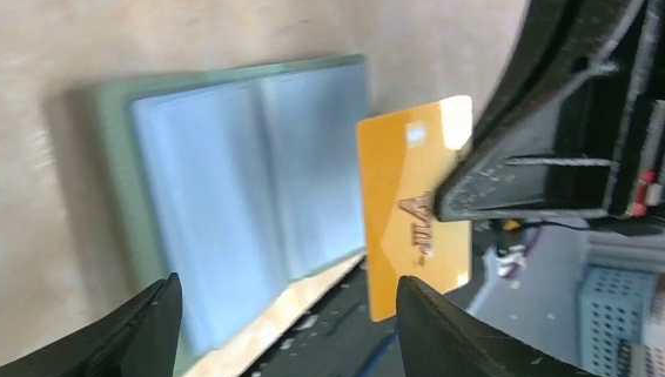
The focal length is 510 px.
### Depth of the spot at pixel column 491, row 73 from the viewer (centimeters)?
Approx. 45 cm

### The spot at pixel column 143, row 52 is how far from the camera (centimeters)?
Approx. 18 cm

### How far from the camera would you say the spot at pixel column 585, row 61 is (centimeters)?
Approx. 21 cm

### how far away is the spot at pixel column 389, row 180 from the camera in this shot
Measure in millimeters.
Approx. 200 mm

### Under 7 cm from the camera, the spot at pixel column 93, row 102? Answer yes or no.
No

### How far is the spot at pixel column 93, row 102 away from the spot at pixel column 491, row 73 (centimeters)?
Approx. 37 cm

